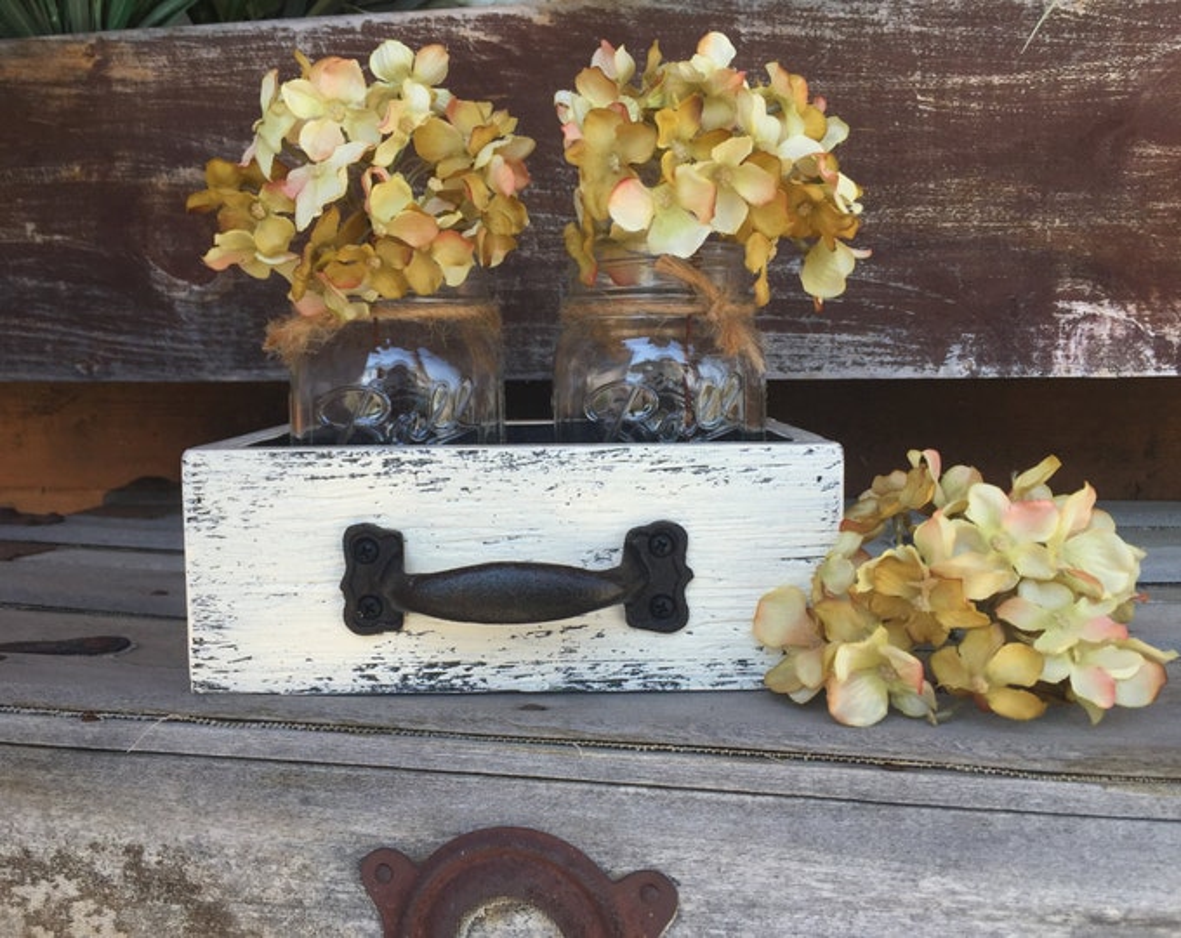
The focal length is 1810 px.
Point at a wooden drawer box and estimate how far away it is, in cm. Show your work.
Pixel: (476, 528)
Opposite edges: (190, 575), (831, 539)
Size in the image = sqrt((831 - 190)^2 + (575 - 539)^2) = 642 px
Actual size: about 23.0 cm
Distance = focal length * actual size / size in the image = 1810 * 23.0 / 642 = 64.8 cm
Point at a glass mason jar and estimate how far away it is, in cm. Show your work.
Pixel: (660, 351)
Opposite edges: (554, 395), (752, 315)
Size in the image = sqrt((752 - 554)^2 + (395 - 315)^2) = 214 px
Actual size: about 8.1 cm
Distance = focal length * actual size / size in the image = 1810 * 8.1 / 214 = 68.5 cm
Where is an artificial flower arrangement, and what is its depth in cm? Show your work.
Pixel: (966, 603)
Opposite edges: (758, 614), (1140, 596)
Size in the image = sqrt((1140 - 758)^2 + (614 - 596)^2) = 382 px
Actual size: about 13.0 cm
Distance = focal length * actual size / size in the image = 1810 * 13.0 / 382 = 61.6 cm
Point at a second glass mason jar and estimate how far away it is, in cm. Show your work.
Pixel: (405, 377)
Opposite edges: (292, 403), (501, 353)
Size in the image = sqrt((501 - 292)^2 + (403 - 353)^2) = 215 px
Actual size: about 8.2 cm
Distance = focal length * actual size / size in the image = 1810 * 8.2 / 215 = 69.0 cm
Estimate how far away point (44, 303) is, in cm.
91.1
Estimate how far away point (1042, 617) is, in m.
0.61
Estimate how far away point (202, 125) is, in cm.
87.2
